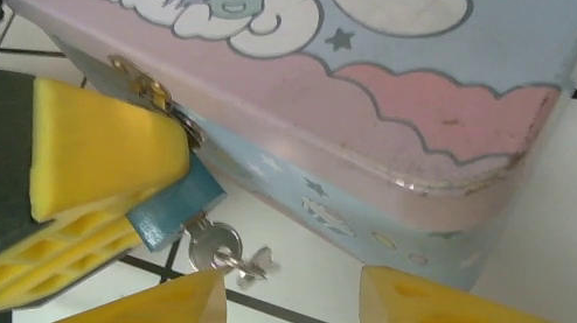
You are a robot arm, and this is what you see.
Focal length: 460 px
How far in the gripper's pointing direction does the small dull-metal key at (215, 244) lie beyond the fingertips? Report lengths in centimeters. Return JSON.
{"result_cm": 2.6}
alignment move for the brass latch at (139, 85)? Report lengths in centimeters. Return JSON. Count right and down as positive.
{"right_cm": -4.2, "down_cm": -2.5}
side-to-side offset of the pastel blue cartoon tin at (376, 48) from fingertips
Report lengths in centimeters. Return JSON. Count right as positive.
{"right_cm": 1.6}
how far sideways is the small dull-metal key at (215, 244) from the tool tip
Report lengths in centimeters. Return JSON. Positive means right.
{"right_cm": -2.0}
What distance along the pointing axis separates the jaws from the brass latch at (139, 85)? Report lengths in centimeters. Return JSON.
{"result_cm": 5.0}
If I'm looking through this camera, how far away is the teal padlock at (175, 209)? Report lengths in centimeters. Return JSON.
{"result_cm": 11.8}
Tell me the sideways offset of the teal padlock at (175, 209) relative to the end effector. Report lengths in centimeters. Return JSON. Positive means right.
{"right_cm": -2.9}
